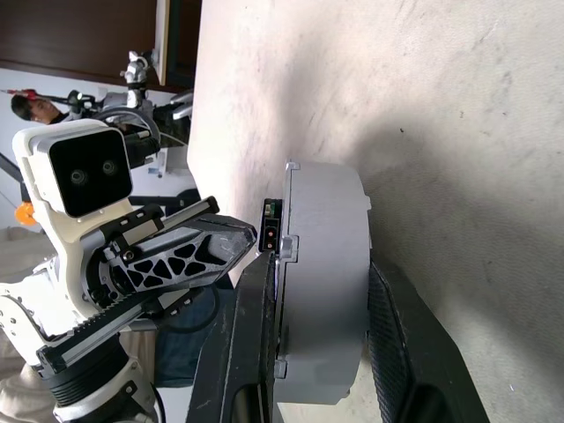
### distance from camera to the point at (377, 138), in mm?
Depth: 143 millimeters.

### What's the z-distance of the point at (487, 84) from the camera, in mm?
Close to 94 millimeters.

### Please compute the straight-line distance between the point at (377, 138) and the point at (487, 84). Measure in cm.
I get 5.1 centimeters.

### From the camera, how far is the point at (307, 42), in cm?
I'd estimate 21.0 centimeters.

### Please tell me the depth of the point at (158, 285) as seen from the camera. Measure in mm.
I'd say 175 millimeters.

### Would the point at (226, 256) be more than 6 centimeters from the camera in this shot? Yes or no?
yes

